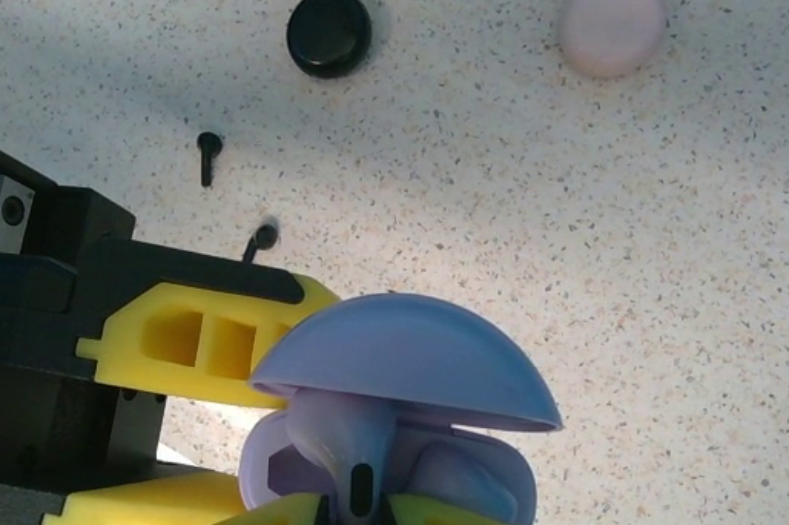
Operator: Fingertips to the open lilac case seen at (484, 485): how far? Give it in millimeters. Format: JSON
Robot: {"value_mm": 22}
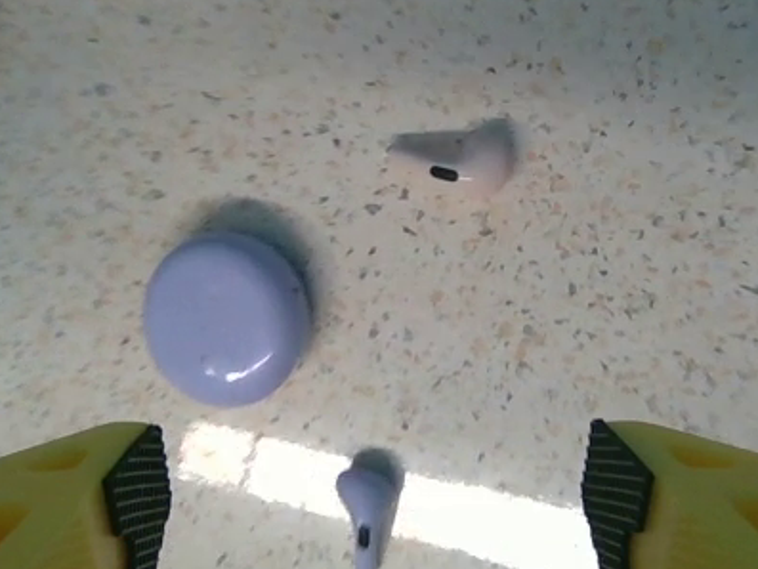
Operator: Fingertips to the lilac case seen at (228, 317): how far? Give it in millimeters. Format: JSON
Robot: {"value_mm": 116}
